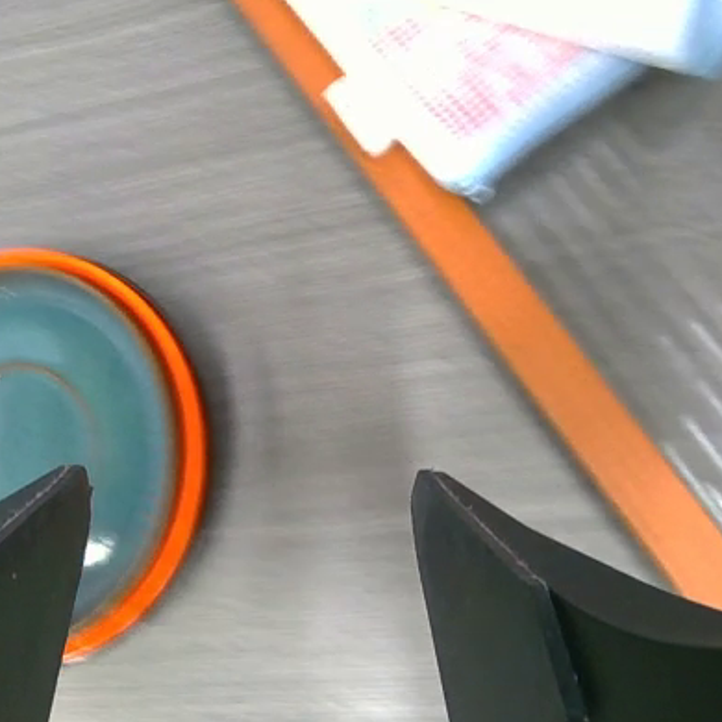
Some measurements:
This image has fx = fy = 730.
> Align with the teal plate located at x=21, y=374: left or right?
Left.
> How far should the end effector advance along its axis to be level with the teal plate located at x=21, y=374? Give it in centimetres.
9.9 centimetres.
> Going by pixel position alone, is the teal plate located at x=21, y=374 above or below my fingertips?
Above.
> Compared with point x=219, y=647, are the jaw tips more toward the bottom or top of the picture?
Top.
